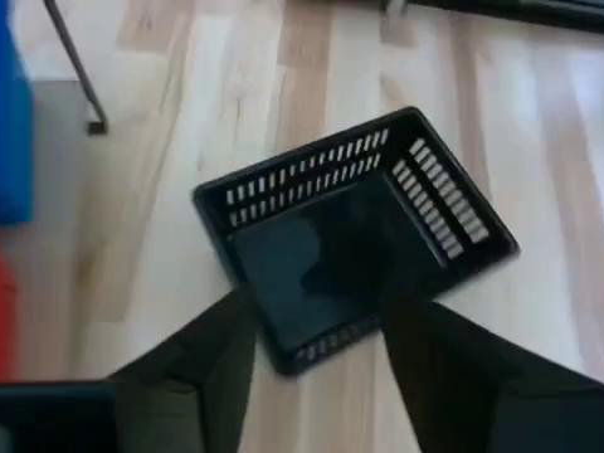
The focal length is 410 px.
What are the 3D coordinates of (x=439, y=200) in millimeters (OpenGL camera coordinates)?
(92, 17, -279)

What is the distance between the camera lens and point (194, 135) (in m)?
0.300

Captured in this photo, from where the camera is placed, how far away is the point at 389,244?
0.942 feet

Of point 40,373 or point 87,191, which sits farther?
point 87,191

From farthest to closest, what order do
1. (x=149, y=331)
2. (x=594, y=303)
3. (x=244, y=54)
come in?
(x=244, y=54)
(x=594, y=303)
(x=149, y=331)

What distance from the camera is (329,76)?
0.340 meters

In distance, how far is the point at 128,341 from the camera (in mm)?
237

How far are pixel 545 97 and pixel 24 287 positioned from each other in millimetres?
414

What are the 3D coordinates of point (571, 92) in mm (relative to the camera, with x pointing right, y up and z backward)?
(237, 118, -370)

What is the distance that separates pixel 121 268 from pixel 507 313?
0.843ft

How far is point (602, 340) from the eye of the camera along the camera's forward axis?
0.282 meters

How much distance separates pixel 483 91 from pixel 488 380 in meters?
0.351

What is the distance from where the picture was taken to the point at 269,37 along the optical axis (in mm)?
348

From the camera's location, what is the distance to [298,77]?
0.335m

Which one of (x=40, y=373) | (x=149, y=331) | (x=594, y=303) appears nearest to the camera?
(x=40, y=373)

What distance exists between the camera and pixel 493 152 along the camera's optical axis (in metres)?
0.332

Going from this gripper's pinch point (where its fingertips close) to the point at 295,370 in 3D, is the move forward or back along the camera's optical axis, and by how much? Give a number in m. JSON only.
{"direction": "forward", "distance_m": 0.092}

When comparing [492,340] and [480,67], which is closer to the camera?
[492,340]

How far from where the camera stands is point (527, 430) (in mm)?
54

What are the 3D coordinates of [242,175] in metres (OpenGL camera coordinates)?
(-0.035, 0.029, -0.235)

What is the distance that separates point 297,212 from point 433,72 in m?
0.183

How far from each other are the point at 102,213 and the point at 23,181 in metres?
0.069

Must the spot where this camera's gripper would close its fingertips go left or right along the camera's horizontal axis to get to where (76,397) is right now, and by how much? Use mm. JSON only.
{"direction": "left", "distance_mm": 24}

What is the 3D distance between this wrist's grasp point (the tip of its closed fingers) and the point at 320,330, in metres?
0.155

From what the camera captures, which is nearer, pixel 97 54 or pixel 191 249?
pixel 191 249

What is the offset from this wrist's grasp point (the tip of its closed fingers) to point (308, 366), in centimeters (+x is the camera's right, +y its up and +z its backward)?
(-0.1, -5.0, -9.3)

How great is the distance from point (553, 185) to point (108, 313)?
336 mm
